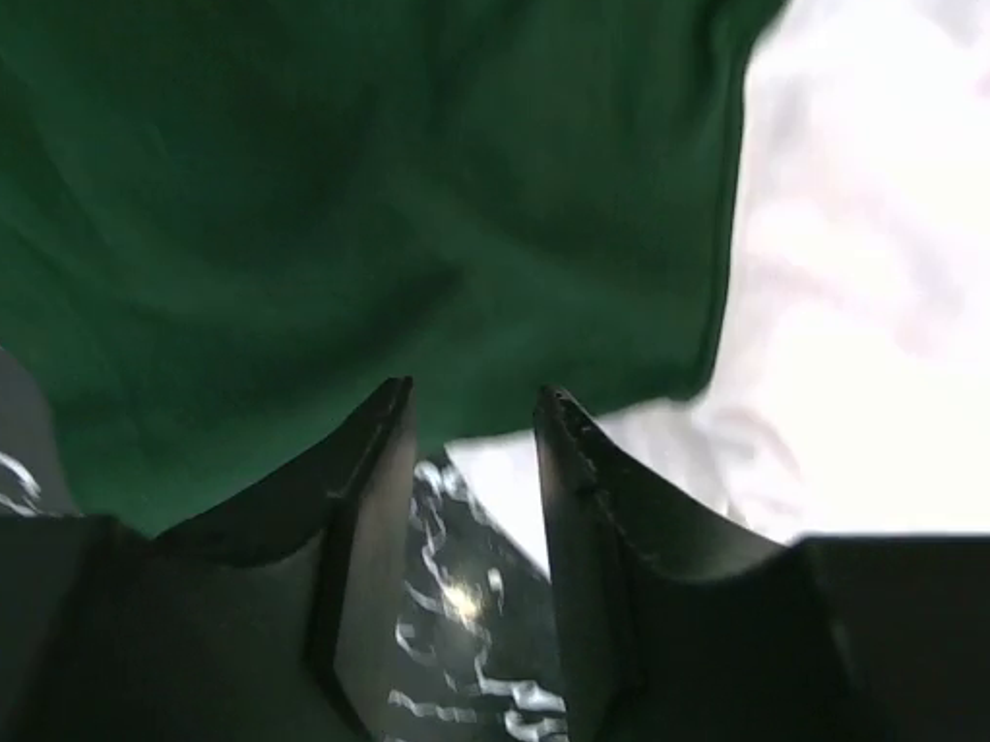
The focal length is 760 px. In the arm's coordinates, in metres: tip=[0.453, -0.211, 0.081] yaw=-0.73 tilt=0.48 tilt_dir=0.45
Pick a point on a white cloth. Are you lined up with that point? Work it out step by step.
White cloth: at (905, 384)
Going straight down, the gripper lands at: (442, 306)
Offset right in the image ≈ 0.154 m
Offset up in the image ≈ -0.045 m
Image right, in the arm's axes = (cos(yaw), sin(yaw)) = (cos(-0.73), sin(-0.73)) = (0.745, -0.667)
Image up, in the arm's axes = (-sin(yaw), cos(yaw)) = (0.667, 0.745)
Move = offset right * image right + offset up * image up = 0.154 * (0.745, -0.667) + (-0.045) * (0.667, 0.745) = (0.085, -0.136) m
Goal = tip + move = (0.453, -0.211) + (0.085, -0.136) = (0.538, -0.347) m
Length of the move = sqrt(0.085^2 + (-0.136)^2) = 0.160 m
Lined up (within 0.02 m)? 0.160 >= 0.02, so no
